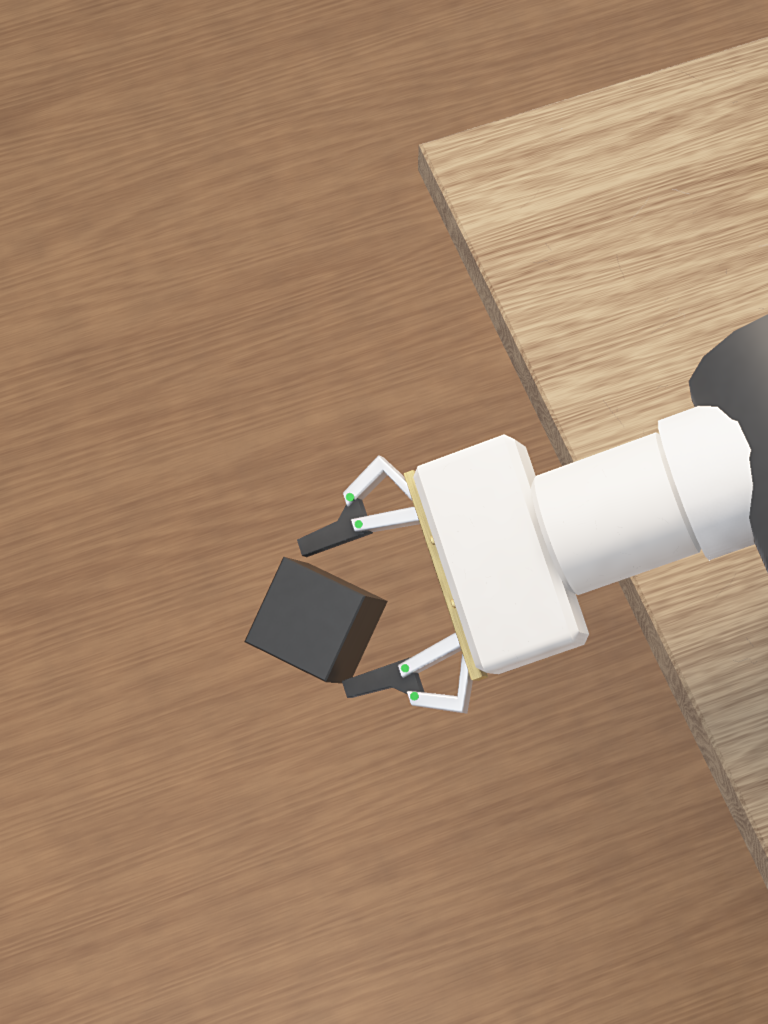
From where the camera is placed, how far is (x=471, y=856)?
6.723ft

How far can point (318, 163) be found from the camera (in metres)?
2.425

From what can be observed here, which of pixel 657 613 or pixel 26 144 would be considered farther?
pixel 26 144

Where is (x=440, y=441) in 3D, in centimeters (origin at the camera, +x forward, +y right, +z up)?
(225.9, 5.8, 7.3)

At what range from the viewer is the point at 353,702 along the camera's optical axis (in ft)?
6.961

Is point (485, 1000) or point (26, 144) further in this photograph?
point (26, 144)

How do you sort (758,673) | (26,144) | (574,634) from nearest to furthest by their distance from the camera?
(574,634) → (758,673) → (26,144)

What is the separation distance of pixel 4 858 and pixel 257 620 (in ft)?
3.292

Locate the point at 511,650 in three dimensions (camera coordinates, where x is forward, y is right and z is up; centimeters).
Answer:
(109.3, 6.4, -6.9)

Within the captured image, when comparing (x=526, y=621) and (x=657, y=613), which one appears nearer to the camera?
(x=526, y=621)

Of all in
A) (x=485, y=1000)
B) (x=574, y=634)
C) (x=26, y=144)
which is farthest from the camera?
(x=26, y=144)

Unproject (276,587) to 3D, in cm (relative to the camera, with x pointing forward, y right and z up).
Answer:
(112.3, -5.5, -3.9)

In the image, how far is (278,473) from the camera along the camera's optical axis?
2.241 metres

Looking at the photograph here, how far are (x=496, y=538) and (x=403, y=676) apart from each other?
87 millimetres

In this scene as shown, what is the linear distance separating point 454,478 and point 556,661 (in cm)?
105.5

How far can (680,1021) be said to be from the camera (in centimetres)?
197.7

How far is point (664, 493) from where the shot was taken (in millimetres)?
1071

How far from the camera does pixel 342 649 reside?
3.659ft

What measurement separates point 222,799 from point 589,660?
38.2 cm

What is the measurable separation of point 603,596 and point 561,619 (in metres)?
1.096

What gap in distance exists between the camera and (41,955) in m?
2.003

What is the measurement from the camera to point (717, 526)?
1.068 metres

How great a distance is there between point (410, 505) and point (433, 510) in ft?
3.654
